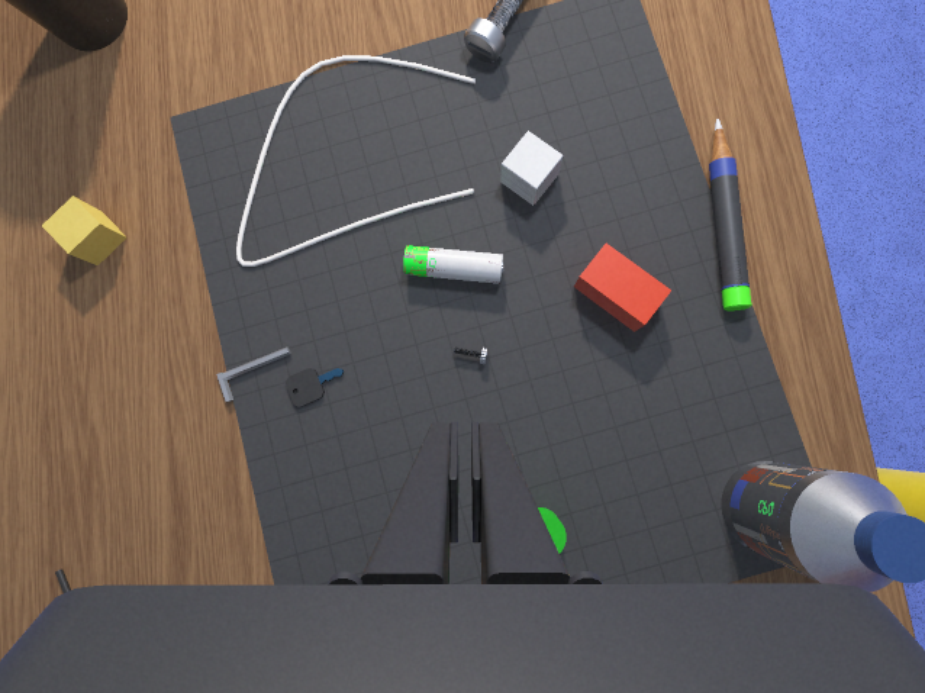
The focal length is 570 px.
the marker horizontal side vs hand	right
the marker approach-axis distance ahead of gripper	28 centimetres
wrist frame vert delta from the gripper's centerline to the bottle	down by 11 centimetres
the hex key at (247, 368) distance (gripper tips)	31 centimetres
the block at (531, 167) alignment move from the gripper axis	right by 5 centimetres / up by 5 centimetres
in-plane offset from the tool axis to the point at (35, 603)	left by 31 centimetres / down by 24 centimetres
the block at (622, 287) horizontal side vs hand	right
